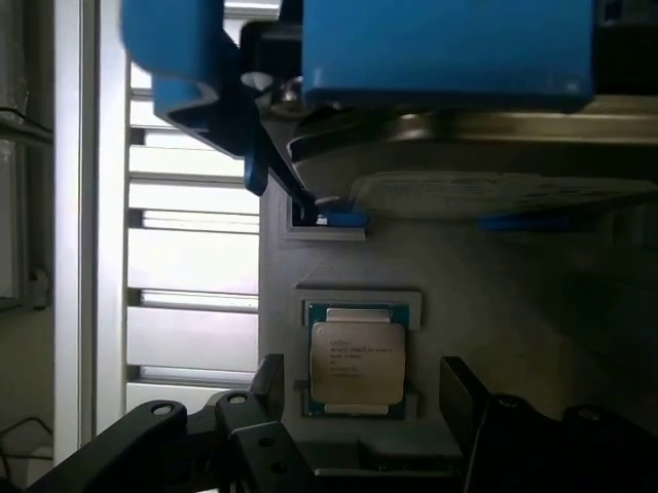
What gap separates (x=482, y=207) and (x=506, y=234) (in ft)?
0.214

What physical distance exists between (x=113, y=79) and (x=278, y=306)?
0.447 ft

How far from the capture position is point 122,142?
0.197 meters

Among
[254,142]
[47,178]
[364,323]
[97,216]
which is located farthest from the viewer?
[47,178]

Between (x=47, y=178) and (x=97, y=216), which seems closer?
(x=97, y=216)

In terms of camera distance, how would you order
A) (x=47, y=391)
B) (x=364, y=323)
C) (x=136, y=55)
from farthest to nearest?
(x=47, y=391) > (x=364, y=323) > (x=136, y=55)

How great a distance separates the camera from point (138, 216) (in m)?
0.201

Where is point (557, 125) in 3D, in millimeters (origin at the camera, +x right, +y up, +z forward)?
(26, 14, 46)

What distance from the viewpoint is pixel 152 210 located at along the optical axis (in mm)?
200

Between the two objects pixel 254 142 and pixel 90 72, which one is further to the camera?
pixel 90 72

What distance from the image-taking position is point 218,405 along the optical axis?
101 mm

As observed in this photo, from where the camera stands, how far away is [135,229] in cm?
20.0

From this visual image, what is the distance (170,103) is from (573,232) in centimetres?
16.6

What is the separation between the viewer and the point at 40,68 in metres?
0.954

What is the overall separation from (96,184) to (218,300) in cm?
8.5

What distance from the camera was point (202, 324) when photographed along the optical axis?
20.2cm

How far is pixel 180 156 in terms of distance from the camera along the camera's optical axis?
197 mm

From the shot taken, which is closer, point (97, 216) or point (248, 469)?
point (248, 469)

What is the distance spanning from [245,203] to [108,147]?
7.3cm

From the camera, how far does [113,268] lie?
0.201 metres

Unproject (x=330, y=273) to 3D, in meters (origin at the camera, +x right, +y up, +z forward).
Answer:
(0.001, -0.011, 0.192)

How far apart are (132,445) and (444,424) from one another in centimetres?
15.8

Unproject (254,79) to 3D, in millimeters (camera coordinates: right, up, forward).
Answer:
(-8, 18, 43)
